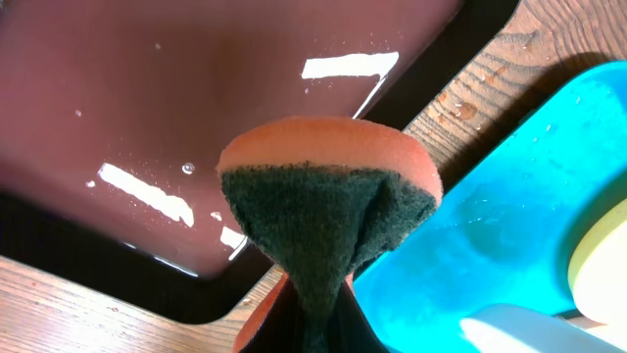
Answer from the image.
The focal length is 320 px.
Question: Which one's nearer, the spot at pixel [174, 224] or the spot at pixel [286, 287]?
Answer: the spot at pixel [286, 287]

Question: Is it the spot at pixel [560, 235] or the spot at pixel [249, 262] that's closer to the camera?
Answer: the spot at pixel [249, 262]

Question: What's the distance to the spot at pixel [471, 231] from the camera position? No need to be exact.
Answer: roughly 259 millimetres

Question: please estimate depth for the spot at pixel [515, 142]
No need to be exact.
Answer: roughly 225 millimetres

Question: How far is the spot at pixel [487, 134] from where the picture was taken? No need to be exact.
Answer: roughly 223 millimetres

